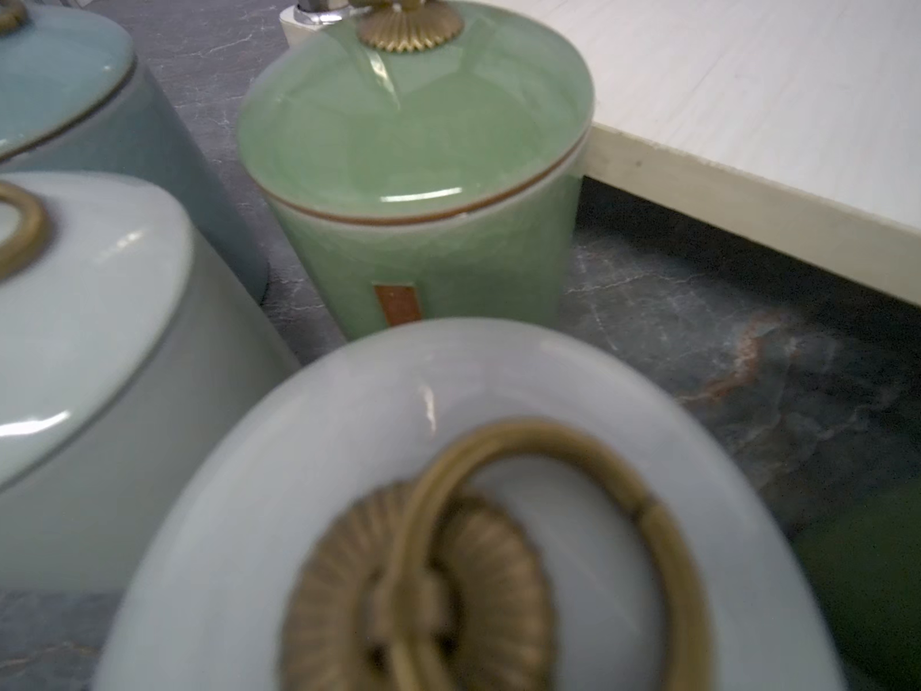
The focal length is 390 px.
The TCP, moving up or down in the tool frame to center on the green canister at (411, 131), needs to go 88 mm up.
Only counting the approach direction, the green canister is forward of the fingertip plane by 18 mm.
Relative to my fingers, the green canister is on my left.
